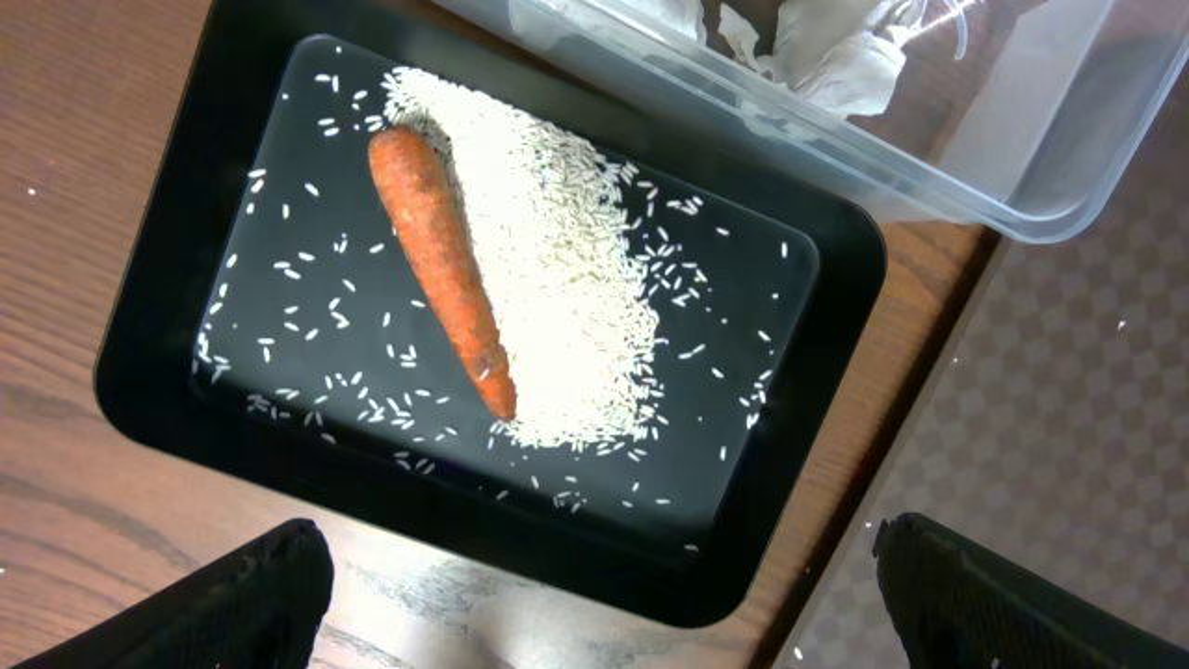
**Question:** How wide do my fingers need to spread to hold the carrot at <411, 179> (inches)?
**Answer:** 0.9

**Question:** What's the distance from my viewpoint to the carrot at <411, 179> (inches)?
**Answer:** 9.3

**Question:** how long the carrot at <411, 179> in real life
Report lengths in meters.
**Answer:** 0.127

